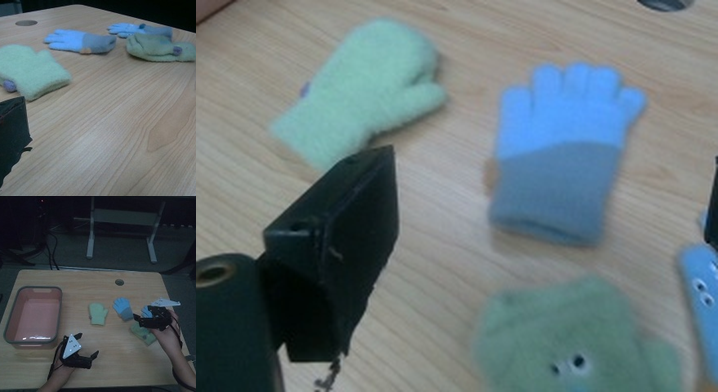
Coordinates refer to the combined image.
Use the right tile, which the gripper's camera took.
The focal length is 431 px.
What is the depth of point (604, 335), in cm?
17.5
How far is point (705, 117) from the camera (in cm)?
27.1
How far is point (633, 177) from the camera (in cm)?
24.6
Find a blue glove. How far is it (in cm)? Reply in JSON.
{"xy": [562, 149], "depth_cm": 24.2}
